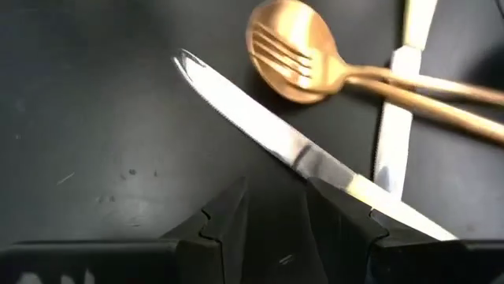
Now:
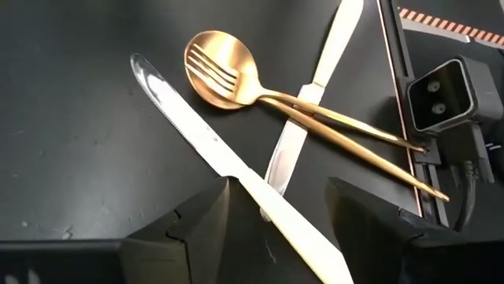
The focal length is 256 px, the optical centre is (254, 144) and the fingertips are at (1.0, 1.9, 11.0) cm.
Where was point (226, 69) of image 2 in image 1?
[299, 50]
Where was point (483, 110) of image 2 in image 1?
out of view
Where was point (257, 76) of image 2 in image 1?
[337, 51]
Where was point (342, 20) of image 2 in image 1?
out of view
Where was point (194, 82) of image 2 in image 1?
[266, 74]
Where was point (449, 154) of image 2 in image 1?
out of view
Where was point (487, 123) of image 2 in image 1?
out of view
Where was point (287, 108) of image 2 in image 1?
[380, 86]
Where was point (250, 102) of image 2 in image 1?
[336, 86]
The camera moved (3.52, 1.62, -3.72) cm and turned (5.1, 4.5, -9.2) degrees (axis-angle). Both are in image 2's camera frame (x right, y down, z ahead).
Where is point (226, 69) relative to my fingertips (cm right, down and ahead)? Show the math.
Match in image 1: (299, 50)
Lens distortion: small
Without the rotation = (299, 50) rotated by (-5.1, -4.5, 9.2) degrees = (290, 82)
Shift in x = 290 - 226 = 64 px
Pixels from centre = 290 - 254 = 36 px
Depth = (focal length * move right - pixels from centre * move ahead) / shift = (256 * 3.52 - 36 * (-3.72)) / 64 = (901.12 - (-133.92)) / 64 = 1035.04 / 64 = 16.2 cm
Right of the camera = (x - centre x) * depth / focal length = (226 - 254) * 16.2 / 256 = -1.8 cm
Down from the camera = (y - centre y) * depth / focal length = (69 - 144) * 16.2 / 256 = -4.7 cm
From the fingertips = (right, down, depth) - fingertips = (-1.8, -4.7, 16.2) - (1.0, 1.9, 11.0) = (-2.8, -6.6, 5.2) cm
Between the fingers? no
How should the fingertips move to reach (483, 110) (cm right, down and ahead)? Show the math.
Match in image 1: out of view, so can't triangulate
Depth by eye ~ 16.3 cm
Right of the camera ~ 14.8 cm
Down from the camera ~ -2.2 cm
From the fingertips = (right, down, depth) - fingertips = (14.8, -2.2, 16.3) - (1.0, 1.9, 11.0) = (13.8, -4.1, 5.3) cm
Between the fingers? no
